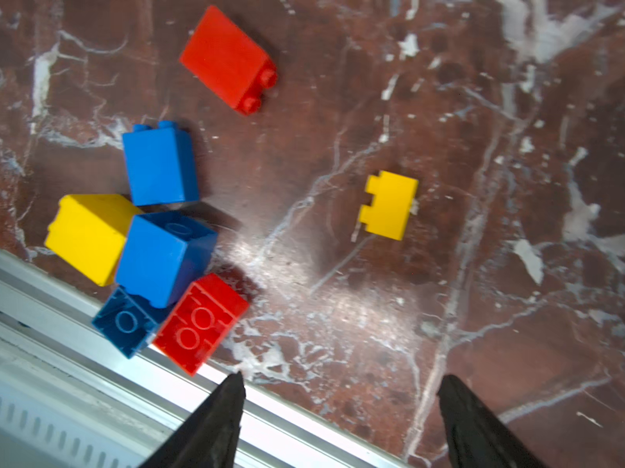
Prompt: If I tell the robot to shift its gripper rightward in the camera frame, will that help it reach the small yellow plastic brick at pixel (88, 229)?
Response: No.

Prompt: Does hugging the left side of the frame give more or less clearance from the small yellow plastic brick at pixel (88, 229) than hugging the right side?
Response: Less.

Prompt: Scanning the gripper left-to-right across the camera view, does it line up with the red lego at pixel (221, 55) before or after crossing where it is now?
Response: Before.

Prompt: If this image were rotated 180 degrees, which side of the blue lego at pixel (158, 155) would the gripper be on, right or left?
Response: Left.

